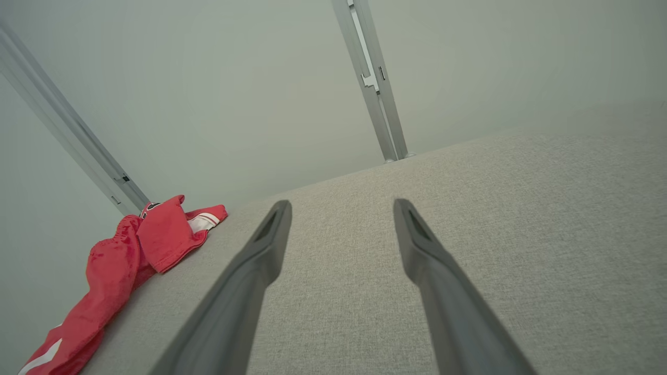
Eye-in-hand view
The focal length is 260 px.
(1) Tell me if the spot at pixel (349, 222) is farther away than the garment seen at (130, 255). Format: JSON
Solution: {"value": false}
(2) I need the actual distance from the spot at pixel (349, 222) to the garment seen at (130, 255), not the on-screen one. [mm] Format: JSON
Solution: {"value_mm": 394}
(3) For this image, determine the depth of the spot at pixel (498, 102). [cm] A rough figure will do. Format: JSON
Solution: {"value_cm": 66}
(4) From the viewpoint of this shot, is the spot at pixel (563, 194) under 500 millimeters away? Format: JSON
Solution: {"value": true}
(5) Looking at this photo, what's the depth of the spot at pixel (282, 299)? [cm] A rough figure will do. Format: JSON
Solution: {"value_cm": 29}
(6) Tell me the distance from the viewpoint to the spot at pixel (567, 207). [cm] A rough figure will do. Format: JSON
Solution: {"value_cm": 25}
